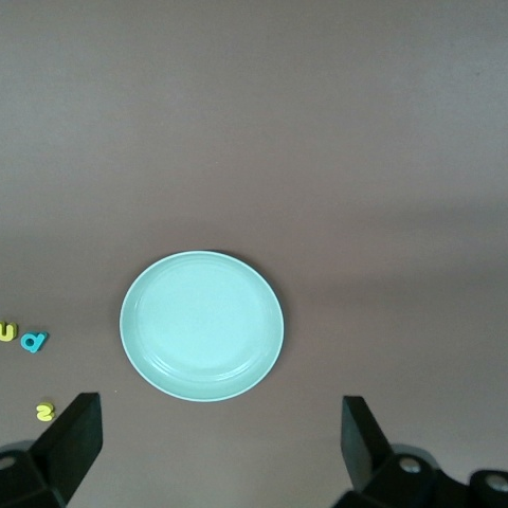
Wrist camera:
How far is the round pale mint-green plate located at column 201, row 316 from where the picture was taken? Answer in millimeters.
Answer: about 514mm
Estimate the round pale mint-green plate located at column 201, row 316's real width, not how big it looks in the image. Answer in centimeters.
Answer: about 19.8cm
